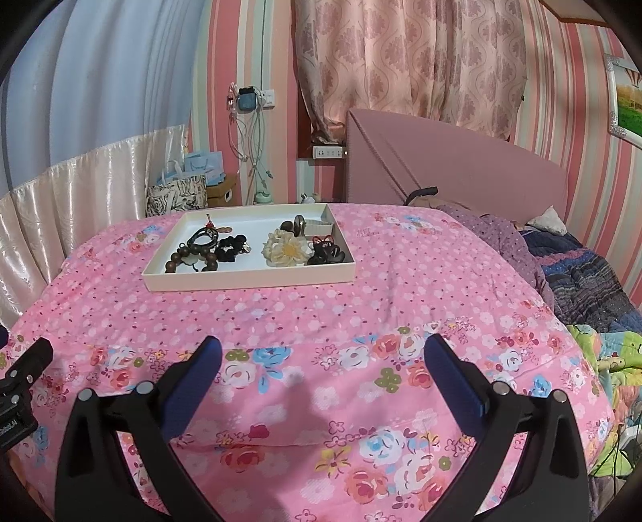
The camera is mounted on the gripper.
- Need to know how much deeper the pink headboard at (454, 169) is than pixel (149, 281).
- 82.3 cm
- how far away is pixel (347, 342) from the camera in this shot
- 27.6 cm
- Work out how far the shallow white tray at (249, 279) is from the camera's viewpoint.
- 34.1 cm
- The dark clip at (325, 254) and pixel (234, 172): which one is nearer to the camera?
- the dark clip at (325, 254)
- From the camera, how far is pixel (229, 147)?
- 107.9 cm
